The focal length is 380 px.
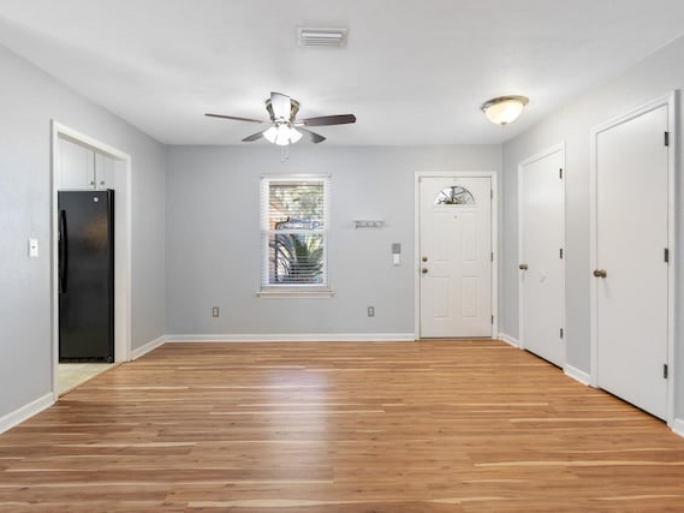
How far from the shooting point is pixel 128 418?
2662 mm

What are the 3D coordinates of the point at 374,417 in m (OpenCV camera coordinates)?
(0.22, 1.13, 2.68)

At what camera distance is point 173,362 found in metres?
4.04

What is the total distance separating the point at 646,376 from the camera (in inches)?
107

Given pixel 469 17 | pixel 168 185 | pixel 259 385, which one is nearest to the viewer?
pixel 469 17

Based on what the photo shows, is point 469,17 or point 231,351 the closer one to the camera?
point 469,17

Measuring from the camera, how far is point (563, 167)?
12.1ft

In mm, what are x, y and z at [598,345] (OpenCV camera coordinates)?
(2123, 739, 3207)

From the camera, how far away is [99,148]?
351cm

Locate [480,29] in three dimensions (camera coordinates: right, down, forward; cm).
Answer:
(84, -139, 236)

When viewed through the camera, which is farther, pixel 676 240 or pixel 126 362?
pixel 126 362

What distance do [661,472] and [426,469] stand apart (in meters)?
1.23

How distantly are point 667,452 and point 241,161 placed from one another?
4.79m

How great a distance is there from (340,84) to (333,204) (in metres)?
1.98

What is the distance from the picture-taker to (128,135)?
4029 mm

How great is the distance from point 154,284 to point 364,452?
3493 mm

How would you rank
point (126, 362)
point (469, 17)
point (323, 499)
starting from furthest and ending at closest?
point (126, 362), point (469, 17), point (323, 499)

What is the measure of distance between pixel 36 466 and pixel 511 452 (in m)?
2.63

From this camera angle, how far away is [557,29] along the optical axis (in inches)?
93.0

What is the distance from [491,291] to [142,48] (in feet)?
14.8

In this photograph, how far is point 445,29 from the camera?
7.71 feet

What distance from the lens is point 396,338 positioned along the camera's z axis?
4997 millimetres

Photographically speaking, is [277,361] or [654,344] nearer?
[654,344]
